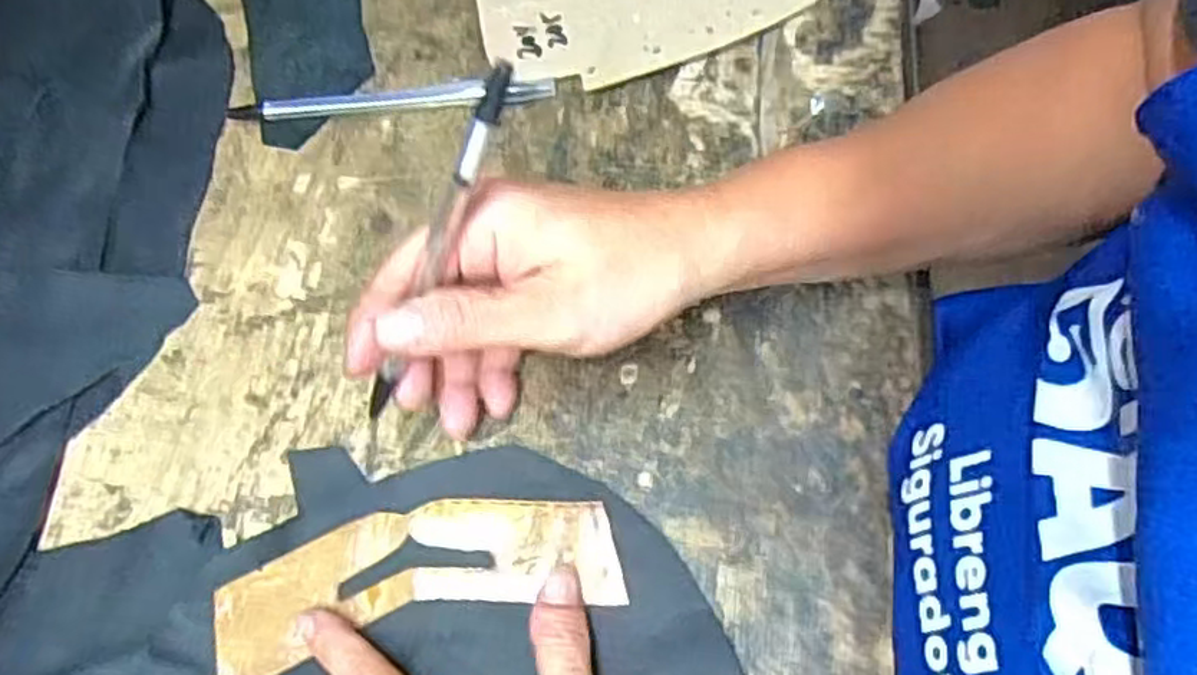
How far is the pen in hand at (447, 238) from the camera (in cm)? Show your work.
Edges: (507, 61), (374, 418)
Real size ≈ 11.6 cm
Apparent size = √((507 - 374)² + (418 - 61)²) = 381 px
Focal length ≈ 890 px
Depth = focal length · real size / apparent size = 890 · 11.6 / 381 = 27.1 cm
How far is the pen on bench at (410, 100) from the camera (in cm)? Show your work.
Edges: (227, 111), (555, 88)
Real size ≈ 14.8 cm
Apparent size = √((555 - 227)² + (111 - 88)²) = 329 px
Depth = focal length · real size / apparent size = 890 · 14.8 / 329 = 40.0 cm
